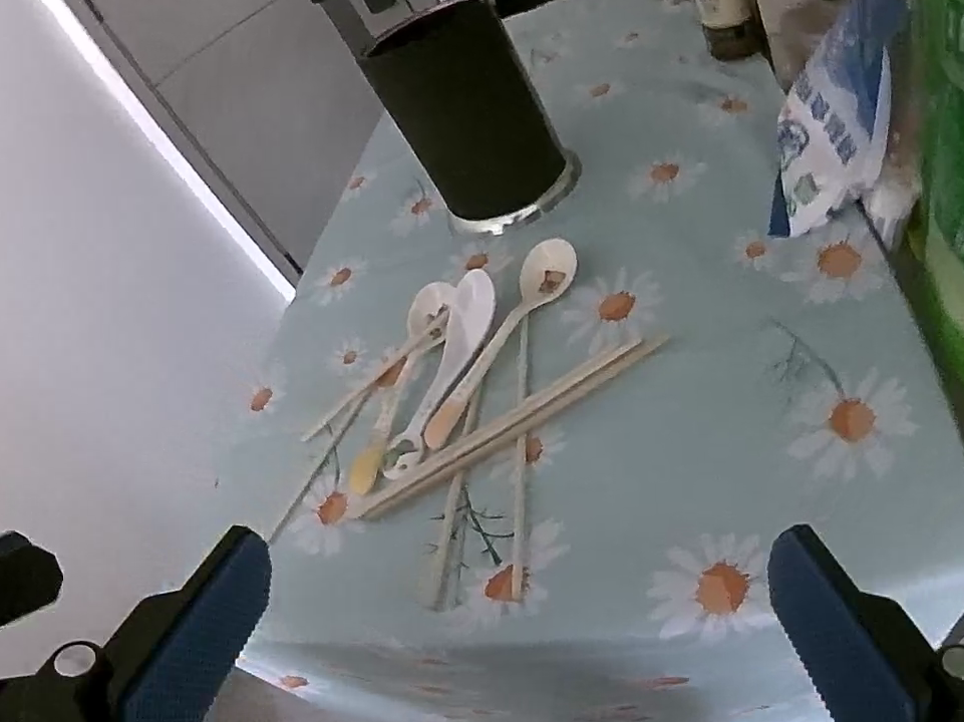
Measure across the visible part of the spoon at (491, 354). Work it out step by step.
True size ≈ 15.8 cm
Edge pixels: (430, 448), (567, 242)
Apparent size = √((567 - 430)² + (448 - 242)²) = 247 px
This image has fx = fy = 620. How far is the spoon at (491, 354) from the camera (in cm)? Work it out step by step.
Depth = focal length × true size / apparent size = 620 × 15.8 / 247 = 39.7 cm
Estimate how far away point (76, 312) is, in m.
1.290
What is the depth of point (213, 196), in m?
1.733
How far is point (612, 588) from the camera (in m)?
0.256
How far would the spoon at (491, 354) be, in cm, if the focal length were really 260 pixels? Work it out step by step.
Depth = focal length × true size / apparent size = 260 × 15.8 / 247 = 16.6 cm
